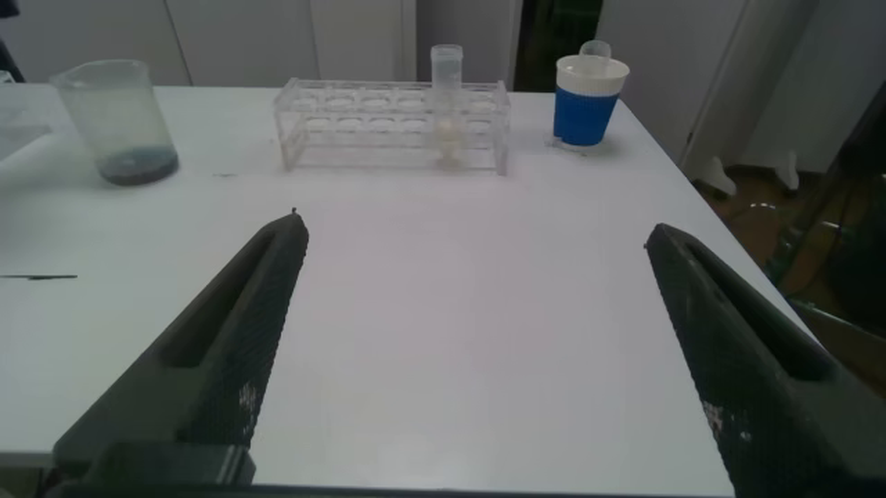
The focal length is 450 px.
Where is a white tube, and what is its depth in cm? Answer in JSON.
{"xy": [446, 103], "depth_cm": 46.3}
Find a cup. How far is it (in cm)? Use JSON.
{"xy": [589, 101], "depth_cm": 48.6}
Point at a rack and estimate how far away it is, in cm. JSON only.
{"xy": [392, 123], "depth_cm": 49.6}
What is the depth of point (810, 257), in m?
1.483
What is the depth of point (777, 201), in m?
1.707
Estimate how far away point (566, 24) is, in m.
2.418
